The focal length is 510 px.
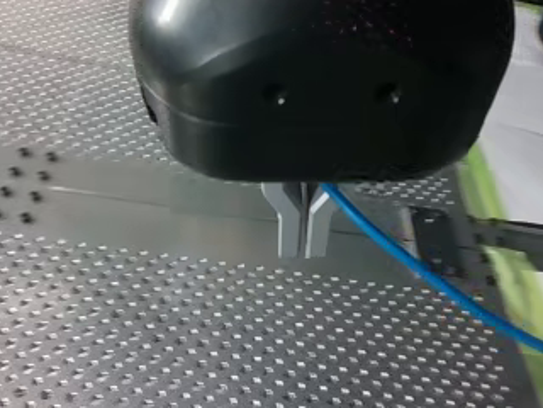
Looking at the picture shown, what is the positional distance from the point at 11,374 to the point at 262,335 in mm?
215

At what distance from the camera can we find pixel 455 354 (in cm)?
50.8

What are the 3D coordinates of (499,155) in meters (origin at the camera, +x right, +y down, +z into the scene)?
(0.324, -0.068, 0.743)

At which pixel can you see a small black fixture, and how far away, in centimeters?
(433, 247), 59.5 centimeters

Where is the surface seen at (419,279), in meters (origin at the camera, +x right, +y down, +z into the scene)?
(0.162, 0.082, 0.563)

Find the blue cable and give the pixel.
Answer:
[442,284]

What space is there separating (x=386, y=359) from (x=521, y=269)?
21.9 centimetres

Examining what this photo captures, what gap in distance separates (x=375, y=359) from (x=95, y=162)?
37.1cm

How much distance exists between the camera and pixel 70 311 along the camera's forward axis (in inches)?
18.22

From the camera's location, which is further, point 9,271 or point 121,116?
point 121,116

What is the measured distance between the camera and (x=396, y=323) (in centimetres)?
51.9

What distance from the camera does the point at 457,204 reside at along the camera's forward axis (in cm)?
65.4

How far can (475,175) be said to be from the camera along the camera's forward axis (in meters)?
0.698

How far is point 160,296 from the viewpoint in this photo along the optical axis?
0.489 m

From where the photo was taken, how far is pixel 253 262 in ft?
1.761

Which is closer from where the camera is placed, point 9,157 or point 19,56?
point 9,157

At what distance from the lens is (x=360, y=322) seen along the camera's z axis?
0.511m

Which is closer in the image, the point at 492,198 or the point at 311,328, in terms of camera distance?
the point at 311,328

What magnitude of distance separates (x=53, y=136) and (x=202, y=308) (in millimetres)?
280
